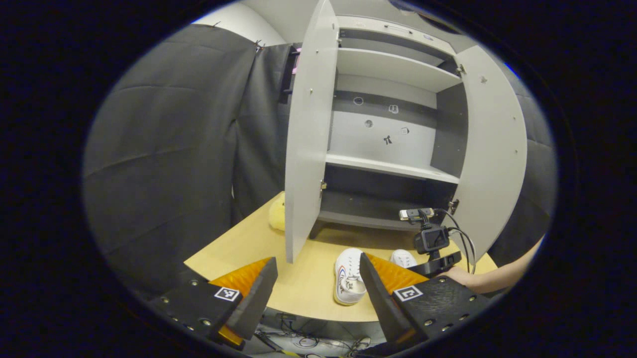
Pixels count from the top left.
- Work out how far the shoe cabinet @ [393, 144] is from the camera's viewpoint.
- 0.642 metres
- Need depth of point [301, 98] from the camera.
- 0.190 metres
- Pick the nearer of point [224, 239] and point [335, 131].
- point [224, 239]
